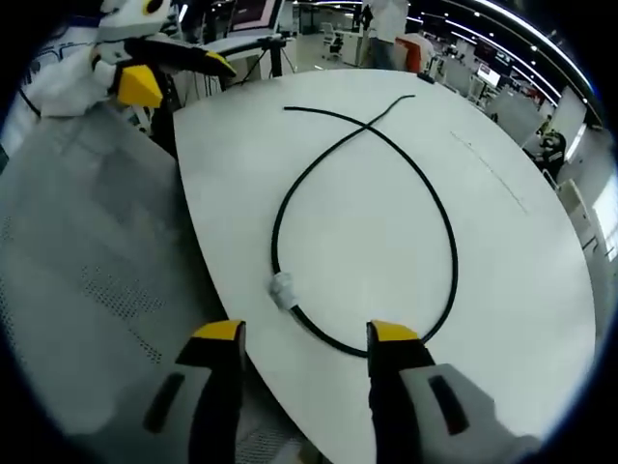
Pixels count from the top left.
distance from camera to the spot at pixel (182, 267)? 20 cm
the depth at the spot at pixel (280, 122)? 33 cm
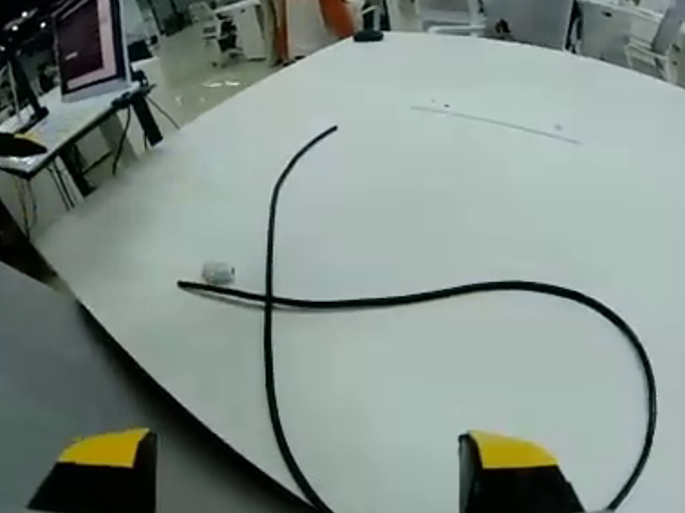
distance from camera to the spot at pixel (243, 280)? 38 cm
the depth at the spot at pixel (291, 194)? 48 cm
